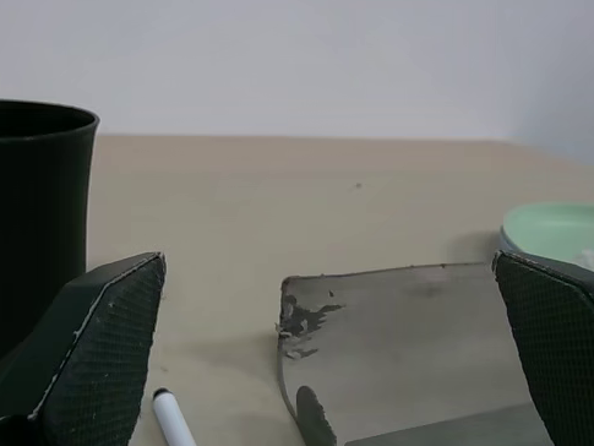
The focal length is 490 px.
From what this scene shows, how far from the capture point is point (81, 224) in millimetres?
201

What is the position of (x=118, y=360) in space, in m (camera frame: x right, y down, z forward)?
(-0.028, 0.022, 0.075)

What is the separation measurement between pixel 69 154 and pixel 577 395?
6.63 inches

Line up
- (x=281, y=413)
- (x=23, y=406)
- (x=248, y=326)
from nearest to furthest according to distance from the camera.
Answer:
(x=23, y=406)
(x=281, y=413)
(x=248, y=326)

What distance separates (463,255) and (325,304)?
0.218 metres

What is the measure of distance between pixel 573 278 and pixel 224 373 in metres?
0.197

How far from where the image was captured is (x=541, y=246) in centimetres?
41.0

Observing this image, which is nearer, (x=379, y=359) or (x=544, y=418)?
(x=544, y=418)

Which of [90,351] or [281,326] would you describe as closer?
[90,351]

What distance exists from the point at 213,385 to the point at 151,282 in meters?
0.156

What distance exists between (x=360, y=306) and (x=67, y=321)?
190 mm

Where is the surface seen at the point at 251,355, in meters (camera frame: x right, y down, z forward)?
(-0.024, 0.071, 0.259)

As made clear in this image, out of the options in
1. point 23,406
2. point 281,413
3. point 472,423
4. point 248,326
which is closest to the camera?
point 23,406

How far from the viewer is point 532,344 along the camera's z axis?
87 millimetres

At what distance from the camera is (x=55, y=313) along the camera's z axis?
0.068m

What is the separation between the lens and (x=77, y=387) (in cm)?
6.2

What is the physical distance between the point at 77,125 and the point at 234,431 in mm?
149

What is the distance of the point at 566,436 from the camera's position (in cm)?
7.7

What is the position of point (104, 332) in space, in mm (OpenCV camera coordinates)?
(-28, 16, 70)

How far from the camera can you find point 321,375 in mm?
244

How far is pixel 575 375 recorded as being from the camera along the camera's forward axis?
2.92 inches

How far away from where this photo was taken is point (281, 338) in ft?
0.767

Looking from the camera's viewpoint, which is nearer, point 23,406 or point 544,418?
point 23,406
